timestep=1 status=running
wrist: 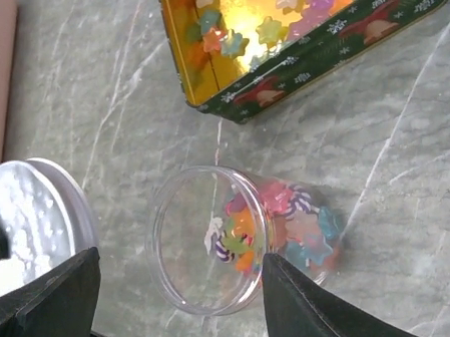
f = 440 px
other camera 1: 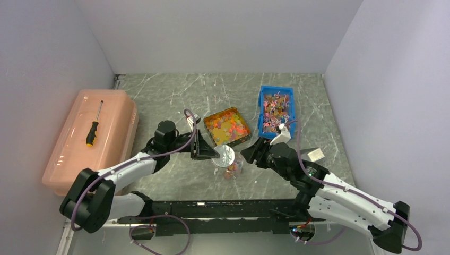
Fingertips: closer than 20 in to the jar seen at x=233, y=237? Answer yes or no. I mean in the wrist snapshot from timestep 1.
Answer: Yes
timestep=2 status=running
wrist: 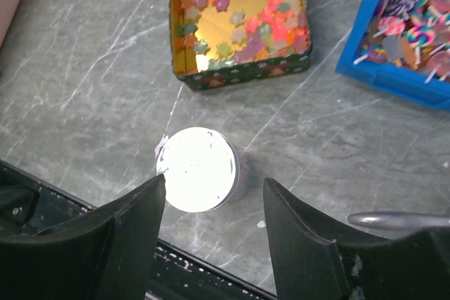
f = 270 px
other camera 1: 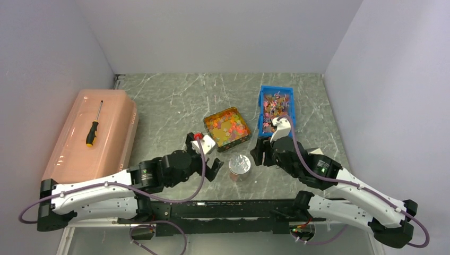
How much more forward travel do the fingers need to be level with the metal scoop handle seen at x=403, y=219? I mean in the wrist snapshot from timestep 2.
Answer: It's 1.5 in.
